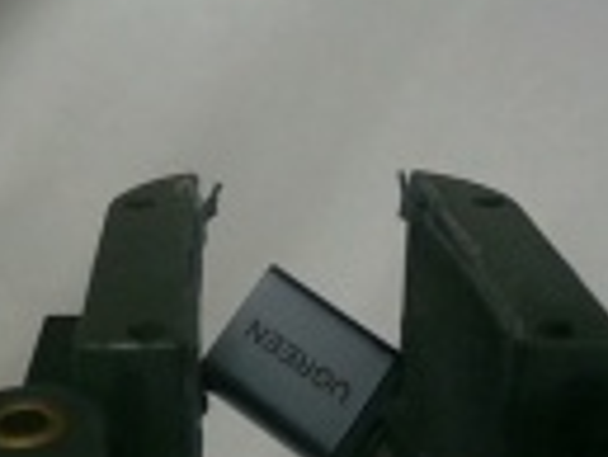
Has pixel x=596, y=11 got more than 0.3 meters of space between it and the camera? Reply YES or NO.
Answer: NO.
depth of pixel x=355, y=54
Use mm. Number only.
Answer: 186
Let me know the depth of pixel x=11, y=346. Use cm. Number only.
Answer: 15.7
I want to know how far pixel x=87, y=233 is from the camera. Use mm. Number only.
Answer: 166
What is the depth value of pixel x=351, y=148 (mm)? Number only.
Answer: 179
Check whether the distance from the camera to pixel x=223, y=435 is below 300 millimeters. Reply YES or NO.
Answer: YES.
